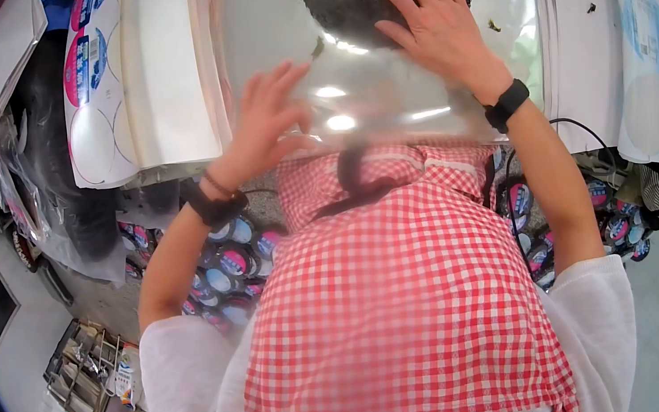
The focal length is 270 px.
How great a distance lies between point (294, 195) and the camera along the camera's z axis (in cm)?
37.8

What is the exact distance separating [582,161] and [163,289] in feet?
4.650

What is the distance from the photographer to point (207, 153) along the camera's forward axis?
0.356 m

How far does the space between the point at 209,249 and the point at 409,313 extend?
1.284 metres

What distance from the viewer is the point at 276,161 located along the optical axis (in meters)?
0.331

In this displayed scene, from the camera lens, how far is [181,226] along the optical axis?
0.293m

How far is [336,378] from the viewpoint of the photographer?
138mm

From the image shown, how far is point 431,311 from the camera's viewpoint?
0.147 meters

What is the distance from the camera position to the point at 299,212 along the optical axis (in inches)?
13.70

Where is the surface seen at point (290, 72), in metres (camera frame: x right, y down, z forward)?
(-0.051, -0.160, 0.302)

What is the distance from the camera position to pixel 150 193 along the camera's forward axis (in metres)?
0.570

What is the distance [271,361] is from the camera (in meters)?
0.159

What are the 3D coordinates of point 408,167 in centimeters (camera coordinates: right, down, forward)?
(8.7, -4.3, 29.2)

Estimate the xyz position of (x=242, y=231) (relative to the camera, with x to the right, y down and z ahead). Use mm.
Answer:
(-408, 122, 1242)
